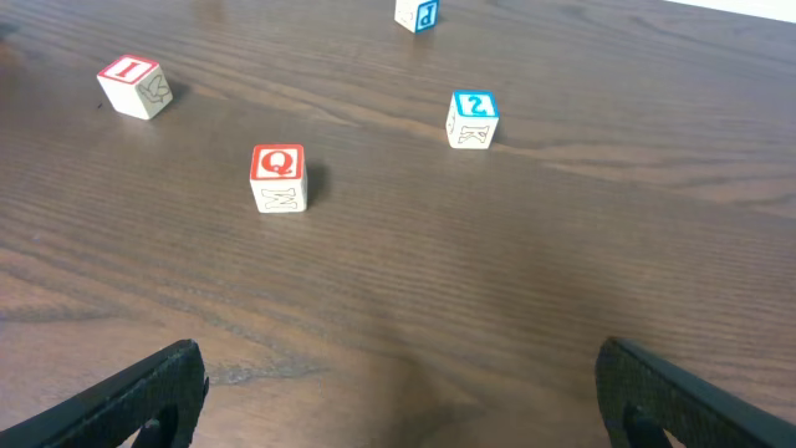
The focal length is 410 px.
The hand-frame displacement from the fingertips to the cube at (131, 79) is 184 mm left, 46 mm up and 220 mm forward.
